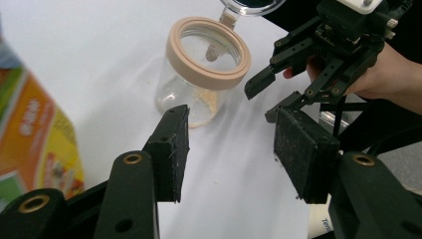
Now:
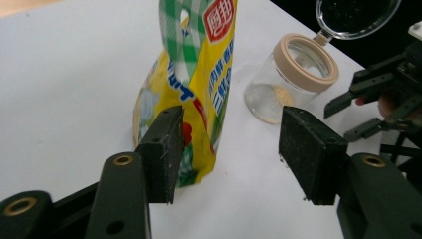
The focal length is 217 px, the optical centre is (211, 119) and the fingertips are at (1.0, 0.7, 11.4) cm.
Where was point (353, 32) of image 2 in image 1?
[262, 5]
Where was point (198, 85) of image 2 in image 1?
out of view
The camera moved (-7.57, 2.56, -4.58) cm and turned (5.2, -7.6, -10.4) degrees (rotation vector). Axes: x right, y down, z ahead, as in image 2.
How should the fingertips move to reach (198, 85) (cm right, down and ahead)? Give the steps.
Same point in image 1: out of view, so can't triangulate
Estimated depth ≈ 11.4 cm
Right of the camera = (x − centre x) × depth / focal length = (198 − 211) × 11.4 / 217 = -0.7 cm
Down from the camera = (y − centre y) × depth / focal length = (85 − 119) × 11.4 / 217 = -1.8 cm
Offset = (right, down, depth) − fingertips = (-0.7, -1.8, 11.4) − (1.0, 0.7, 11.4) = (-1.7, -2.5, 0.0) cm
If I closed now, would that point be between the fingertips? no
